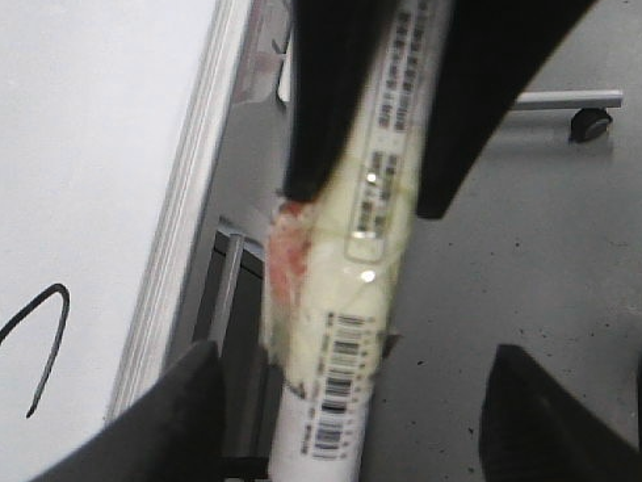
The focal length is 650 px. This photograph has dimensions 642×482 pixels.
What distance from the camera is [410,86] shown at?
90 millimetres

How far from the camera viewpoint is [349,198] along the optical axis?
0.095m

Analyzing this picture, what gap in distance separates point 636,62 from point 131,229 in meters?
1.092

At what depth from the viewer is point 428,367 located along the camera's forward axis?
42.01 inches

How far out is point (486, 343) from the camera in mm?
1049

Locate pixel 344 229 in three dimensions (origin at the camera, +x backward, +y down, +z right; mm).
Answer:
(-96, -2, 4)

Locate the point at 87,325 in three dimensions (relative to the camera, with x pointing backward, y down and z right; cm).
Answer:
(-27.6, 3.4, -9.6)

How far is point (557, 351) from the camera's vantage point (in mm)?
1009

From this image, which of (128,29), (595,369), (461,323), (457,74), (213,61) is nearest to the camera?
(457,74)

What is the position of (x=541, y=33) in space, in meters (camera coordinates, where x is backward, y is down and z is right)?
(-0.083, -0.027, 0.029)

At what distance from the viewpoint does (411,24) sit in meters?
0.088

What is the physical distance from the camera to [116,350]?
11.08 inches

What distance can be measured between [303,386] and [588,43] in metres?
1.228

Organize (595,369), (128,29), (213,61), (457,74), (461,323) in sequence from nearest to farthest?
(457,74), (128,29), (213,61), (595,369), (461,323)

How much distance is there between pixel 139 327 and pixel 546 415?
0.740ft

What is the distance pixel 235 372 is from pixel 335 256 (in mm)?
360

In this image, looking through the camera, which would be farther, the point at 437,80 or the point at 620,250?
the point at 620,250

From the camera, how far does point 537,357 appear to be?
1016 mm

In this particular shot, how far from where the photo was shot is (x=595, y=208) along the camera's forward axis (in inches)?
41.79

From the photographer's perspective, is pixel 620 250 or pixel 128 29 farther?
pixel 620 250

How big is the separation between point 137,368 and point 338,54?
22.7 cm

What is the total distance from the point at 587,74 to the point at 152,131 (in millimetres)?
1038

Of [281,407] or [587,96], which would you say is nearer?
[281,407]
